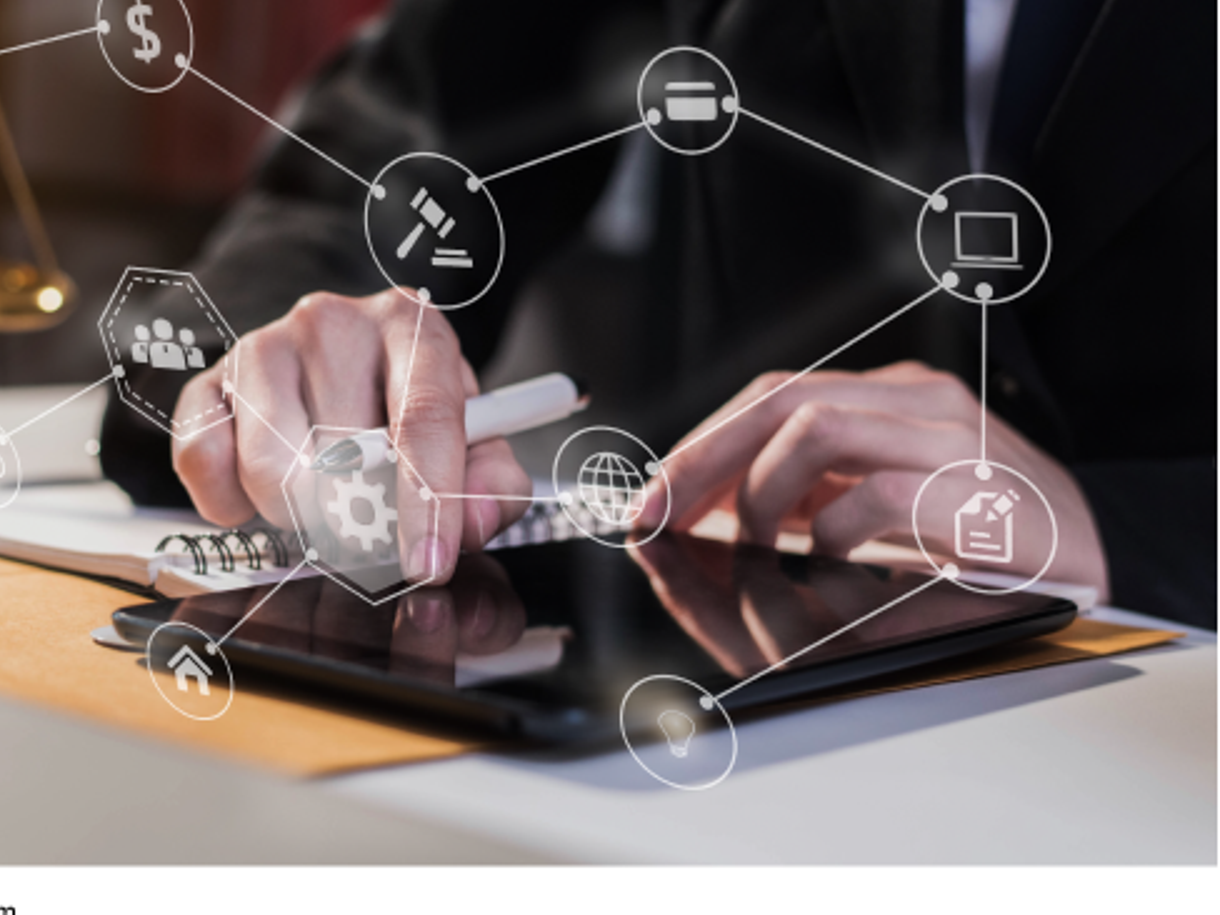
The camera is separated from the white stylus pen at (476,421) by 63.1 centimeters.
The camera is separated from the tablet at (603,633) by 57.9 centimeters.
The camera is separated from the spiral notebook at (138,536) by 65.3 centimeters.
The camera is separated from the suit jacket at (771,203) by 69.2 centimeters.
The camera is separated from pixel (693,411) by 65.2 centimeters.
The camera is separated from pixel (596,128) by 69.6 centimeters.
